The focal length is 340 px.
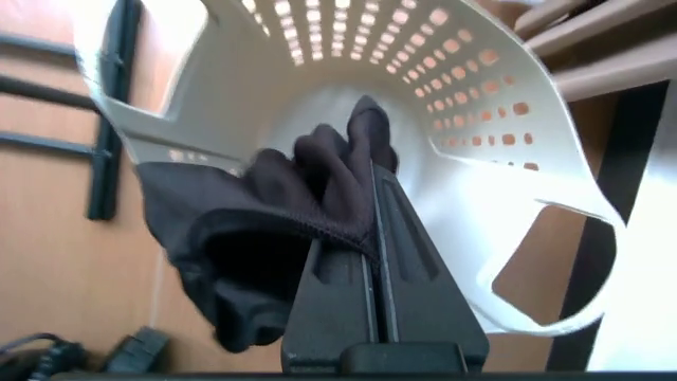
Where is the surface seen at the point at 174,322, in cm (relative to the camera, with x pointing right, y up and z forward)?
(-32.0, -25.9, 66.9)

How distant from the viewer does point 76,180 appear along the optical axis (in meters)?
0.641

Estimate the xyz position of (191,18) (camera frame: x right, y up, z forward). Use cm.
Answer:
(-27.7, 33.1, 65.0)

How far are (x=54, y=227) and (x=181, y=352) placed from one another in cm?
34.3

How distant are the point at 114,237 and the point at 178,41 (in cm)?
39.6

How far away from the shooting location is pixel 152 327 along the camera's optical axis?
2.190 feet

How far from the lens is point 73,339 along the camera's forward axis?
657mm

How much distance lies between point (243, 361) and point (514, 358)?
563 millimetres

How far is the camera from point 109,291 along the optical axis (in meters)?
0.658

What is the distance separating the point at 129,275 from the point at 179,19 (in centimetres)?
50.2

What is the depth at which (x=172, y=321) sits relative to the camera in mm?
669

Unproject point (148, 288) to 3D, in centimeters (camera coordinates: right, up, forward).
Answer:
(-36.7, -19.0, 66.3)

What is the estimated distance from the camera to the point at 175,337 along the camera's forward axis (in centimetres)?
67.1

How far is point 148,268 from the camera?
66.1 centimetres

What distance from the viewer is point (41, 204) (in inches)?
25.14

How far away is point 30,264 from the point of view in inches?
25.30

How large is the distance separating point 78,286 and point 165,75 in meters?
0.440

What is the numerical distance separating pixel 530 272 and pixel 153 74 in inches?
33.67
